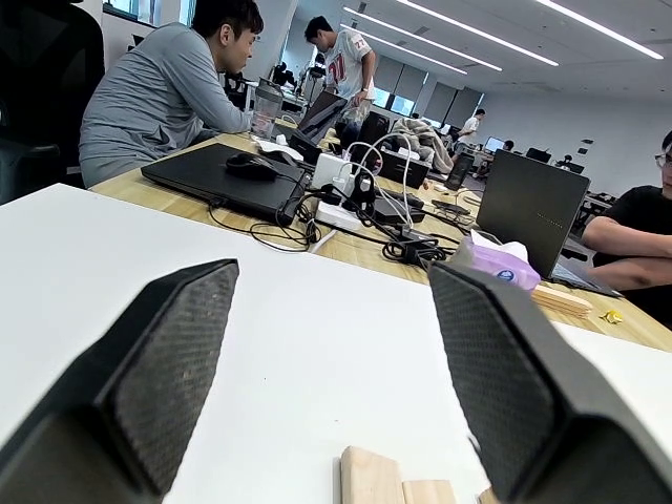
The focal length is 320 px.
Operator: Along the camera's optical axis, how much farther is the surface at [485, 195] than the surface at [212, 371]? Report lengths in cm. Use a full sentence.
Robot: The distance from the camera to the surface at [485, 195] exceeds that to the surface at [212, 371] by 93.4 cm.
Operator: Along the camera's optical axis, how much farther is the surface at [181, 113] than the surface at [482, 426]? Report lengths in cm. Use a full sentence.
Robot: The distance from the camera to the surface at [181, 113] exceeds that to the surface at [482, 426] by 95.1 cm.
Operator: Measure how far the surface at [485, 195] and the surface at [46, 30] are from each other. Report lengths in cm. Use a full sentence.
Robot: The distance separating the surface at [485, 195] and the surface at [46, 30] is roughly 136.3 cm.
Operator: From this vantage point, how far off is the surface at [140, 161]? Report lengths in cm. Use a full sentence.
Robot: The surface at [140, 161] lies at roughly 91.1 cm from the camera.
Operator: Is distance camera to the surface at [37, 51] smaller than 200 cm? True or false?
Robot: true
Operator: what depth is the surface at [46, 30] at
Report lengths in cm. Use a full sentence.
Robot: The surface at [46, 30] lies at roughly 85.3 cm from the camera.
